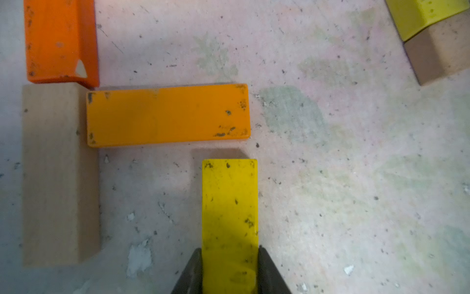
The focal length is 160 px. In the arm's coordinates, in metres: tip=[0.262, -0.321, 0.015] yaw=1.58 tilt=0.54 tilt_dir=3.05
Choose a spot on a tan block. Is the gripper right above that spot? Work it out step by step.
Tan block: at (61, 189)
Going straight down, the gripper lands at: (230, 250)
Error right in the picture ≈ -0.086 m
Error up in the picture ≈ 0.034 m
Picture right, in the arm's axes = (cos(yaw), sin(yaw)) = (cos(1.58), sin(1.58)) = (-0.009, 1.000)
Picture up, in the arm's axes = (-sin(yaw), cos(yaw)) = (-1.000, -0.009)
Move = error right * picture right + error up * picture up = -0.086 * (-0.009, 1.000) + 0.034 * (-1.000, -0.009) = (-0.033, -0.086) m
New position = tip + move = (0.262, -0.321) + (-0.033, -0.086) = (0.229, -0.407) m
Length of the move = sqrt((-0.033)^2 + (-0.086)^2) = 0.092 m
Lined up (within 0.02 m)? 0.092 >= 0.02, so no
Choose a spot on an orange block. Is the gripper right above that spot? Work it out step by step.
Orange block: at (59, 21)
Going straight down, the gripper lands at: (230, 250)
Error right in the picture ≈ -0.090 m
Error up in the picture ≈ 0.116 m
Picture right, in the arm's axes = (cos(yaw), sin(yaw)) = (cos(1.58), sin(1.58)) = (-0.009, 1.000)
Picture up, in the arm's axes = (-sin(yaw), cos(yaw)) = (-1.000, -0.009)
Move = error right * picture right + error up * picture up = -0.090 * (-0.009, 1.000) + 0.116 * (-1.000, -0.009) = (-0.115, -0.091) m
New position = tip + move = (0.262, -0.321) + (-0.115, -0.091) = (0.147, -0.412) m
Length of the move = sqrt((-0.115)^2 + (-0.091)^2) = 0.147 m
Lined up (within 0.02 m)? 0.147 >= 0.02, so no
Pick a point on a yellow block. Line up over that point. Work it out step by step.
Yellow block: at (229, 176)
Going straight down, the gripper lands at: (230, 250)
Error right in the picture ≈ -0.002 m
Error up in the picture ≈ 0.040 m
Picture right, in the arm's axes = (cos(yaw), sin(yaw)) = (cos(1.58), sin(1.58)) = (-0.009, 1.000)
Picture up, in the arm's axes = (-sin(yaw), cos(yaw)) = (-1.000, -0.009)
Move = error right * picture right + error up * picture up = -0.002 * (-0.009, 1.000) + 0.040 * (-1.000, -0.009) = (-0.040, -0.002) m
New position = tip + move = (0.262, -0.321) + (-0.040, -0.002) = (0.222, -0.323) m
Length of the move = sqrt((-0.040)^2 + (-0.002)^2) = 0.040 m
Lined up already (within 0.02 m)? 0.040 >= 0.02, so no
